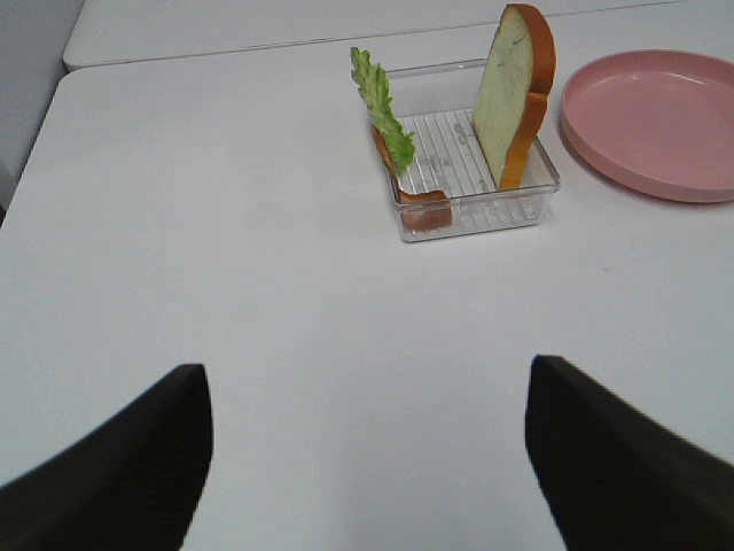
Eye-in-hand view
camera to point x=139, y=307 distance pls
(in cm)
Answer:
44.4 cm
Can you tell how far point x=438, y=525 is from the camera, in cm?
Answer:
33.2 cm
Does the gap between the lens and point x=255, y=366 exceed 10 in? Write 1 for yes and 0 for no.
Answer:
1
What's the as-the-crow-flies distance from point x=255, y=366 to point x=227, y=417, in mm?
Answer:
40 mm
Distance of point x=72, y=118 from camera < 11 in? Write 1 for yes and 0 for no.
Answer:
0
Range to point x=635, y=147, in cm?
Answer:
53.7 cm
